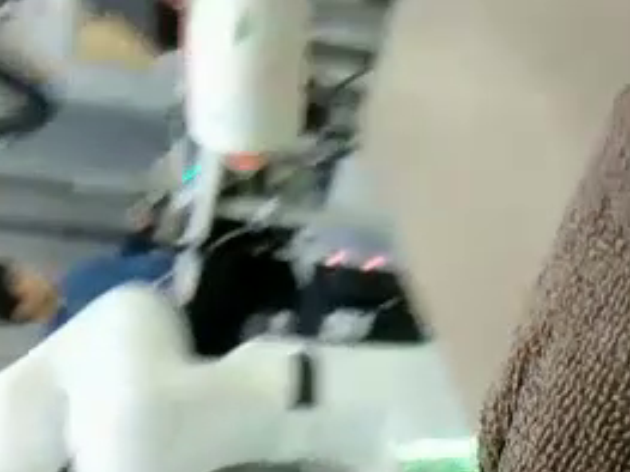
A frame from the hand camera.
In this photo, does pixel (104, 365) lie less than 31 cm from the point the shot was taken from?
No.

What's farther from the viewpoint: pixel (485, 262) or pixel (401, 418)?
Pixel (401, 418).

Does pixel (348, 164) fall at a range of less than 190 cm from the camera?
No.

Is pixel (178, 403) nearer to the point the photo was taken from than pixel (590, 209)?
No.

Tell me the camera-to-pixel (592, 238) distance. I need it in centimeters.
12.5 cm.

